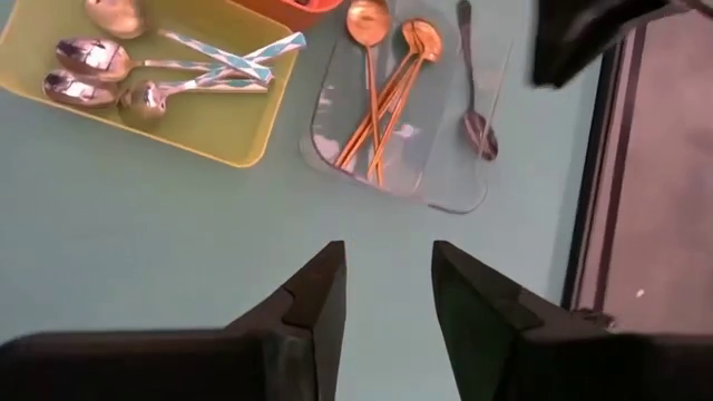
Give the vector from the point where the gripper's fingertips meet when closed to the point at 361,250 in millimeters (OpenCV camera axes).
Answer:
(-1, 35, 280)

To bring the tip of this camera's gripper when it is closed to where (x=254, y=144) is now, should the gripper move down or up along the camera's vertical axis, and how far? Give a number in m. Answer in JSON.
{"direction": "up", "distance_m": 0.073}

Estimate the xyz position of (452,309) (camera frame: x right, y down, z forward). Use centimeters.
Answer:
(2.4, 2.7, 8.8)

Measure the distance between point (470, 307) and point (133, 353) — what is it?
65mm

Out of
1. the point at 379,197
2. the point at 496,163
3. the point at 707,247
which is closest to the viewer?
the point at 379,197

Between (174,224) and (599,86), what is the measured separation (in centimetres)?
58.8

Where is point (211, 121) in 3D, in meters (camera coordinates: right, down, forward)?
(-0.134, -0.074, 0.339)

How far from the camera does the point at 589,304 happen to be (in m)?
0.485

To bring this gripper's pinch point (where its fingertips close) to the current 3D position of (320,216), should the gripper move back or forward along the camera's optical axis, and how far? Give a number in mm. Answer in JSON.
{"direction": "forward", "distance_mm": 266}

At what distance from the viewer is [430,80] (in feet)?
1.399

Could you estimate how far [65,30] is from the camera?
0.303 metres

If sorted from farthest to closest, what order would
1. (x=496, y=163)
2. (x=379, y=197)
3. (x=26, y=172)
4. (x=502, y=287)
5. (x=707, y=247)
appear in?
(x=707, y=247), (x=496, y=163), (x=379, y=197), (x=26, y=172), (x=502, y=287)

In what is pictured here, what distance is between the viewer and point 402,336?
400 millimetres

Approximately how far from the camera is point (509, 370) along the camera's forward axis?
0.063 metres

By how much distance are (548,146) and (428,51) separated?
0.719ft

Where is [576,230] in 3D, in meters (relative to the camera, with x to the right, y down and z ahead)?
(0.308, 0.041, 0.494)

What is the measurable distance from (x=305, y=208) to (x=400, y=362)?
0.200 m

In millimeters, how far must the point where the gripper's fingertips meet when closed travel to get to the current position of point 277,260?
266

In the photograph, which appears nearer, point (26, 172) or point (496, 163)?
point (26, 172)

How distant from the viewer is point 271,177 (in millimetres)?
360

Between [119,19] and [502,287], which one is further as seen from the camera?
[119,19]

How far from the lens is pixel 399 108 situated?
1.285ft

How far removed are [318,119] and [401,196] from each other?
0.125m

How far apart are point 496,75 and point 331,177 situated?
26.0 cm

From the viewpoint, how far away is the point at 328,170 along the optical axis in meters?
0.380

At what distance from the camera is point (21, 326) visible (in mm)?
284
